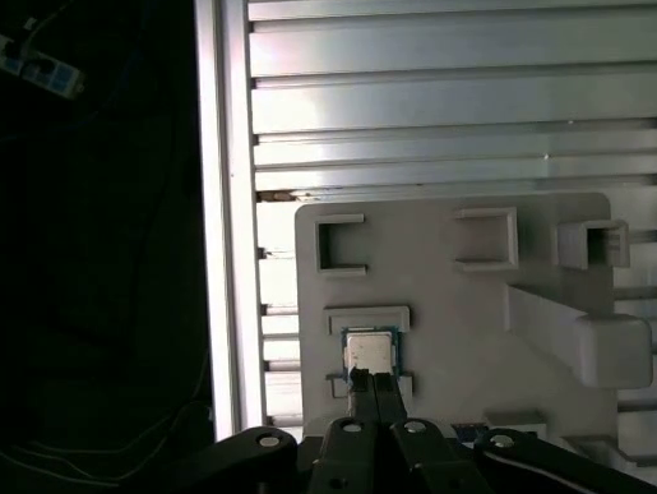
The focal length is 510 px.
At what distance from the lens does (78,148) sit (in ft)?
4.013

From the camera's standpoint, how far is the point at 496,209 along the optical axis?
304mm

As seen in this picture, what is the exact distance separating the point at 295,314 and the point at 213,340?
61 mm

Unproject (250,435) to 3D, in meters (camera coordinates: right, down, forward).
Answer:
(-0.017, 0.041, 0.111)

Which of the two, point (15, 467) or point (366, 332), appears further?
point (15, 467)

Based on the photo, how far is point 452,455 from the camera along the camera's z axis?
0.336ft

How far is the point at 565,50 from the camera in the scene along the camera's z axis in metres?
0.340

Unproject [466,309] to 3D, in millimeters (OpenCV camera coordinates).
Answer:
(95, 43, 345)

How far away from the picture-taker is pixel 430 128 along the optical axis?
0.349 m

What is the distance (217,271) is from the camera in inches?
14.19

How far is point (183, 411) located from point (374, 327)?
40.64 inches

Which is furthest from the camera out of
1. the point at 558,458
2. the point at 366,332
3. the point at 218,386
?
the point at 218,386

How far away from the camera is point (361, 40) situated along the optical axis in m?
0.349

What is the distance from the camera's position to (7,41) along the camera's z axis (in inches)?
47.77

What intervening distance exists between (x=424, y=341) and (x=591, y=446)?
13.6 centimetres

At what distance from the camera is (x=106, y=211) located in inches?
48.31

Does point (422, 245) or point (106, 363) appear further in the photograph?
point (106, 363)

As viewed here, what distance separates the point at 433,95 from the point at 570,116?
0.098 metres

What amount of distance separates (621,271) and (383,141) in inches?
7.50

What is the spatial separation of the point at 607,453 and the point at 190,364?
104.3 centimetres

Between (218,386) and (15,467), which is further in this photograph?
(15,467)

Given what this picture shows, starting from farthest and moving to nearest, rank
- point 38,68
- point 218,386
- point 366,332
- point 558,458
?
1. point 38,68
2. point 218,386
3. point 366,332
4. point 558,458

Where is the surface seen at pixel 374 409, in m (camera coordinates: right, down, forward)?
(0.012, 0.043, 0.135)
